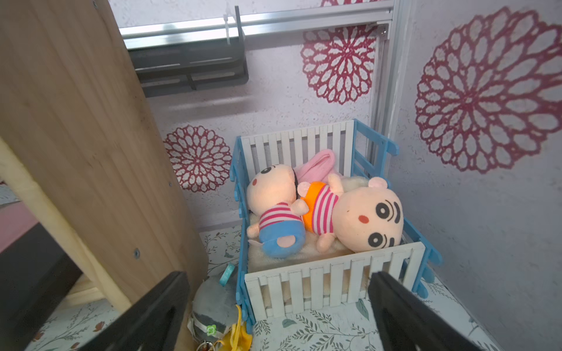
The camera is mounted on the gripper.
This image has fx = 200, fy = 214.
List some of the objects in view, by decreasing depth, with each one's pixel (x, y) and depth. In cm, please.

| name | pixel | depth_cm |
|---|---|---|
| blue and white crib | [359, 149] | 53.2 |
| pink cloth | [318, 168] | 45.8 |
| plush doll | [271, 195] | 36.1 |
| plush doll | [371, 217] | 29.8 |
| wooden shelf | [82, 146] | 15.6 |

